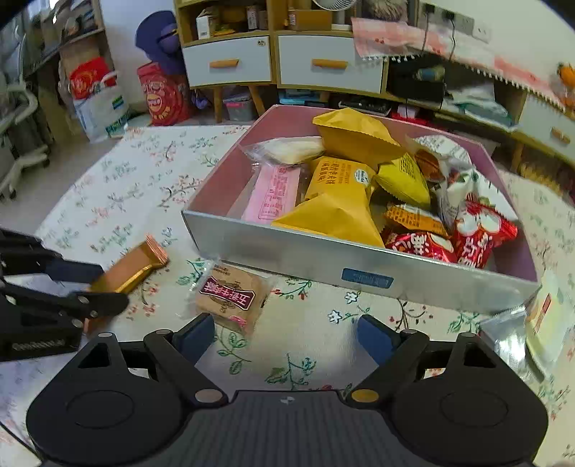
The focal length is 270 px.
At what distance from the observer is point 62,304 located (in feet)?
0.36

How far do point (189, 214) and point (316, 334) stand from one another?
111 mm

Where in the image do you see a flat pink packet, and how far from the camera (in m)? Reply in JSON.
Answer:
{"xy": [274, 192], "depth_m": 0.199}

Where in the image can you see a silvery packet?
[517,337]

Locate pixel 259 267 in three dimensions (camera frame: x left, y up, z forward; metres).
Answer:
(0.021, -0.010, 0.188)

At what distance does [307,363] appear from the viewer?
14.7 cm

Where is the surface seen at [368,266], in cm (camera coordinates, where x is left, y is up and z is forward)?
(-4.6, -0.7, 15.1)

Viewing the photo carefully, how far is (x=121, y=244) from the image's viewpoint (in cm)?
22.0

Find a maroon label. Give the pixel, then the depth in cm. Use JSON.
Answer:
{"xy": [230, 299], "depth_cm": 15.7}

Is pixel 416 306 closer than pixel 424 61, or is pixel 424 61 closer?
pixel 416 306

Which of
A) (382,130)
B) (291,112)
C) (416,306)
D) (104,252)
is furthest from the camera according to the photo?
(291,112)

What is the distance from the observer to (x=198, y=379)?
0.06 metres

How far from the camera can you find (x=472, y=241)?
0.15m

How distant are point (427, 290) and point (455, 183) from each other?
8.3 cm

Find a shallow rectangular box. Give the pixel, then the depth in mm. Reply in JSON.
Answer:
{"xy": [298, 251], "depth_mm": 160}

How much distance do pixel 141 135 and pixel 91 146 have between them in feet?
4.26

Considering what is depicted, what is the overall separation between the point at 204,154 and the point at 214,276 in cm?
19.9

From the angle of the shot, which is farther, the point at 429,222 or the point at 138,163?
the point at 138,163

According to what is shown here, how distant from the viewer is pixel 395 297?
16.7 centimetres

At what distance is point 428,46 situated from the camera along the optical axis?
0.57 meters

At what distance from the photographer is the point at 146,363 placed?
77mm
